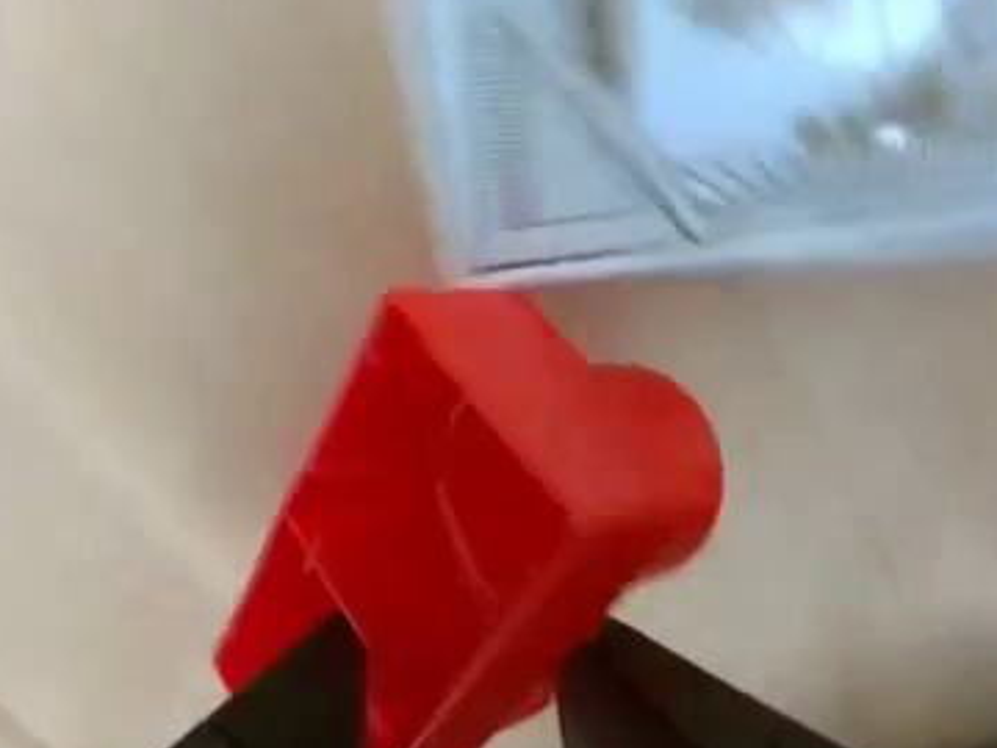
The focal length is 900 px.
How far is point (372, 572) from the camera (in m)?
0.10
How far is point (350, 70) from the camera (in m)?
0.10
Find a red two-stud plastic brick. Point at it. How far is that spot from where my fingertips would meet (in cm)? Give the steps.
Where the fingertips would meet: at (456, 639), depth: about 10.9 cm
Red two-stud plastic brick: at (510, 480), depth: about 8.0 cm
Forward = object depth - fingertip depth = 8.0 - 10.9 = -2.9 cm
Right of the fingertips: about 0.2 cm
Down from the fingertips: about -1.9 cm
Distance = sqrt(forward^2 + right^2 + down^2) = sqrt((-2.9)^2 + 0.2^2 + (-1.9)^2) = 3.5 cm
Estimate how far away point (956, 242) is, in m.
0.09
